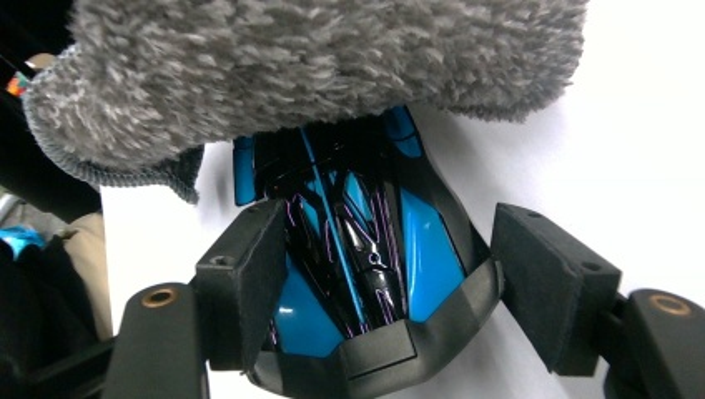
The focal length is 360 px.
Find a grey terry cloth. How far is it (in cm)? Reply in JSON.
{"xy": [185, 73], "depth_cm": 7.3}
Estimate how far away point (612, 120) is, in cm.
13.1
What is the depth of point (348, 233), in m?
0.091
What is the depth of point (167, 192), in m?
0.161
